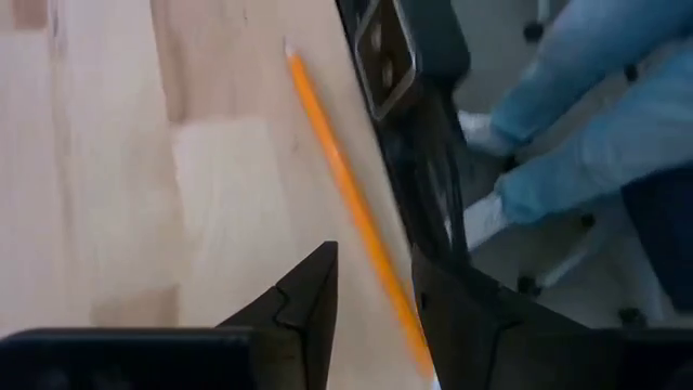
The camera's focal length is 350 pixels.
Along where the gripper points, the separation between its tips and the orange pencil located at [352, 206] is 2.3 inches.
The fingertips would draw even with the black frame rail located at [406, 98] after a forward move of 2.1 inches.
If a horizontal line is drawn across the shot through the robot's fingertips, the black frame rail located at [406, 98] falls above it.
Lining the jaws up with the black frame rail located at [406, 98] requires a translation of 0.5 inches to the right and 1.8 inches up.
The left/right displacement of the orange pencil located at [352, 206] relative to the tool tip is 0.3 inches to the left.
